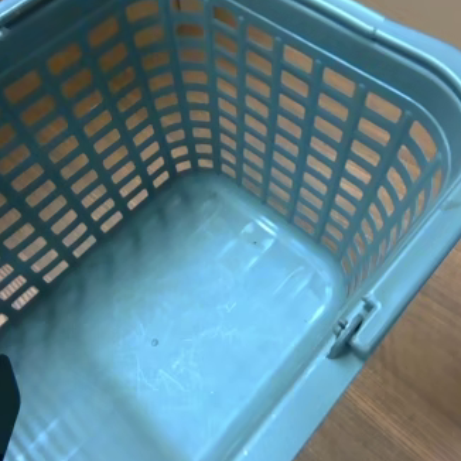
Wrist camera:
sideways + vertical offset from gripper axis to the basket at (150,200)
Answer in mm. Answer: In the tool frame, pointing the fingers straight at the basket at (150,200) calls for a shift of 108 mm to the left and 131 mm down.
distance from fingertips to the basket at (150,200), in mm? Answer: Measured from the fingertips, the basket at (150,200) is 421 mm away.
